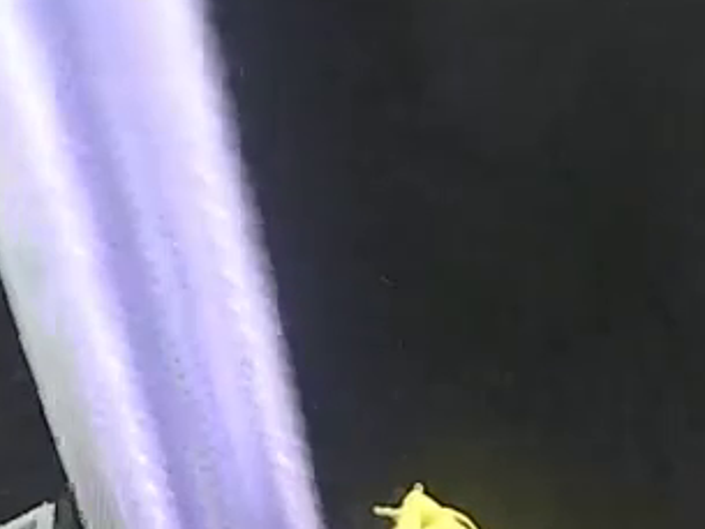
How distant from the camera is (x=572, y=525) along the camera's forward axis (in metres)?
0.258

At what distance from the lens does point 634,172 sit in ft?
0.828

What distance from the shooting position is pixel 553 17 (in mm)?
242

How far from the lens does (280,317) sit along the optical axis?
22.9cm

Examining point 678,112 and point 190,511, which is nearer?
point 190,511

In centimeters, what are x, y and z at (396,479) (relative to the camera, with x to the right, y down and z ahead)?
(1.0, 4.9, 24.2)

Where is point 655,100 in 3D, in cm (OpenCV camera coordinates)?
(6.6, -3.6, 25.2)

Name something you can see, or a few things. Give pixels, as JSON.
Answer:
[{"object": "pouch", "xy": [156, 349]}]

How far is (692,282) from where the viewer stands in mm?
261

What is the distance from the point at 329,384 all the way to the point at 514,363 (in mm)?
44

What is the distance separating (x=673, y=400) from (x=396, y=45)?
10.7cm

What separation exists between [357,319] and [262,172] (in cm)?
3.9

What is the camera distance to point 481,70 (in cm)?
23.8

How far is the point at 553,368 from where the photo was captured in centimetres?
25.1

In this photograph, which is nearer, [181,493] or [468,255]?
[181,493]

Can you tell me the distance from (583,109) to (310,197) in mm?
64

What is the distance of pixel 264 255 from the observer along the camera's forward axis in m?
0.227
